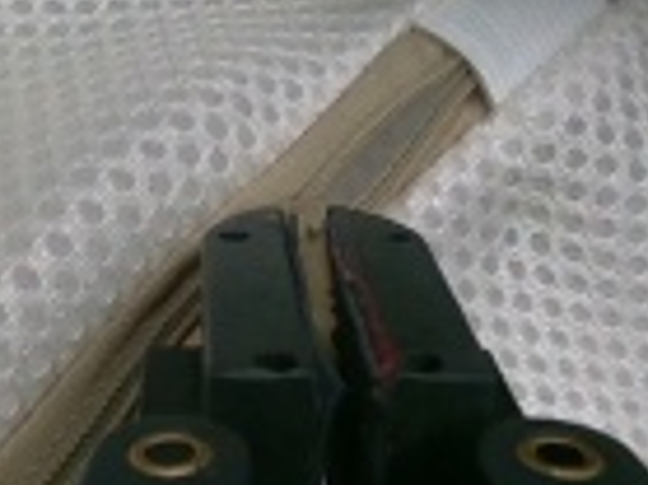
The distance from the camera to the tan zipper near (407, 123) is 13.2 centimetres.
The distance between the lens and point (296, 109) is 12.1 centimetres.
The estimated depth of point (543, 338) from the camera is 12.8 centimetres.
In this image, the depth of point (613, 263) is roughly 13.4 centimetres.
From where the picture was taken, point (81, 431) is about 9.3 centimetres away.
